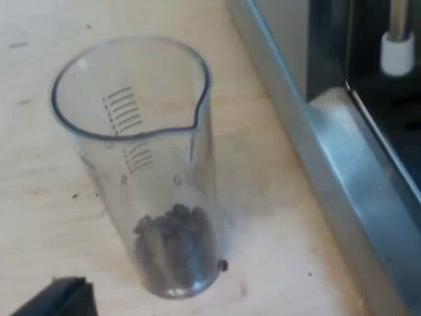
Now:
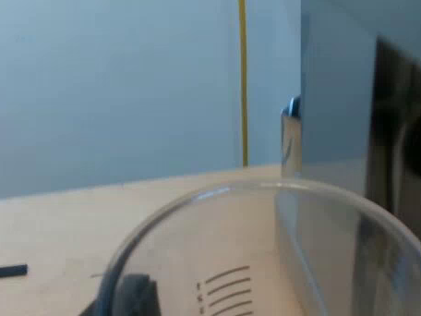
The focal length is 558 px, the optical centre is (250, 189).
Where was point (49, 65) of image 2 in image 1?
out of view
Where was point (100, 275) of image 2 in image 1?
[21, 44]
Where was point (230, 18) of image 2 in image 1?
out of view
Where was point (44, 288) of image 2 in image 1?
out of view
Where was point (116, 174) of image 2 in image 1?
out of view
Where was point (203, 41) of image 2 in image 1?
out of view
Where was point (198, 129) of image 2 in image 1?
out of view
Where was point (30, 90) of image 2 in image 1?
out of view
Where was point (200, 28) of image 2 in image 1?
out of view
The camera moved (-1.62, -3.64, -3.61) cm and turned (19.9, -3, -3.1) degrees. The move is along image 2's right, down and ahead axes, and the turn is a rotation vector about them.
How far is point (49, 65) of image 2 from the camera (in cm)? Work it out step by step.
In image 1: out of view, so can't triangulate
Depth by eye: about 89.3 cm
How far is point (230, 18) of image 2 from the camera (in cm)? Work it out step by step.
In image 1: out of view, so can't triangulate
Depth by eye: about 92.3 cm
